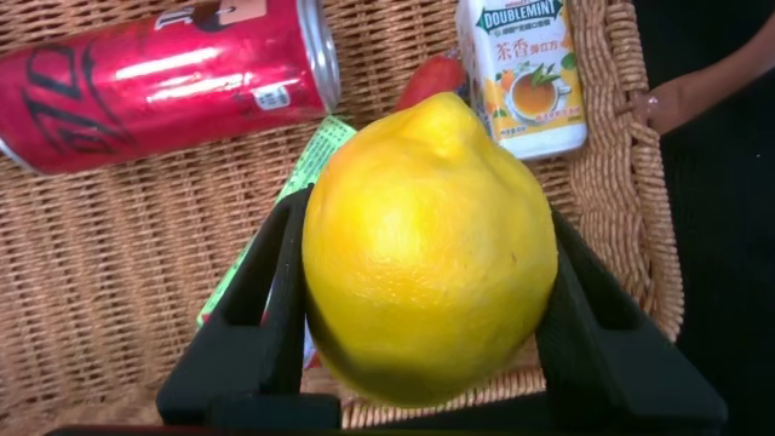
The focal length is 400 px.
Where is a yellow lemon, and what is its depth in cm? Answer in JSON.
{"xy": [429, 248], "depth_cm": 7.9}
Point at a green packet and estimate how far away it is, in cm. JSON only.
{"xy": [334, 132], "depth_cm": 19.7}
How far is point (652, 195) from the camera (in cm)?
15.7
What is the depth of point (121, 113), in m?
0.17
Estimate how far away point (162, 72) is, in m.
0.16
